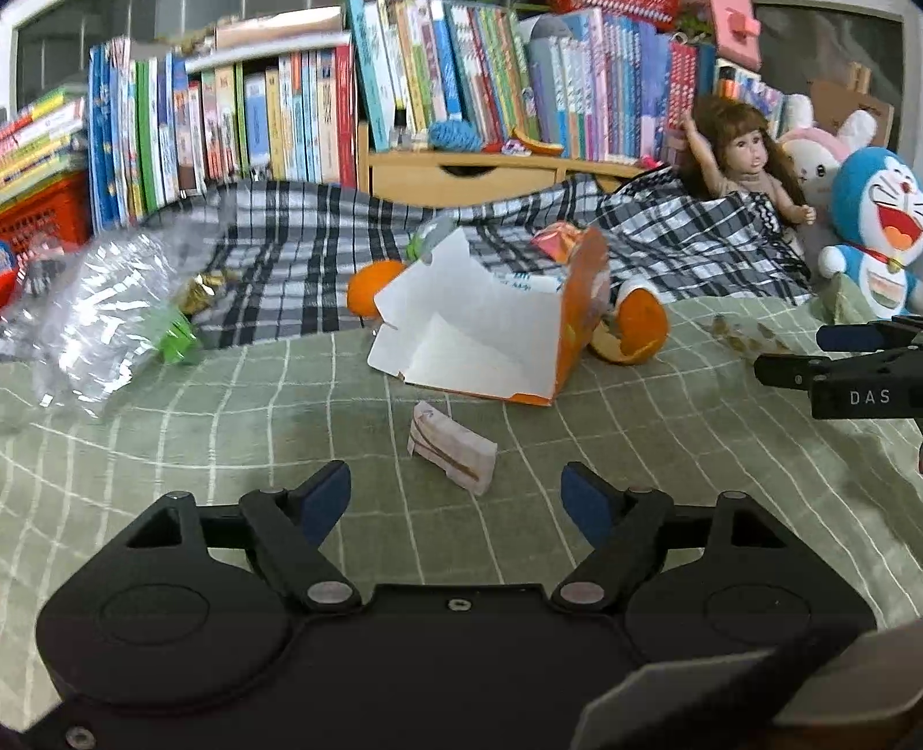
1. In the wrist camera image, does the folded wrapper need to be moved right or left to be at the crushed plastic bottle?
left
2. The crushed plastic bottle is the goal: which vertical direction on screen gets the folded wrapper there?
up
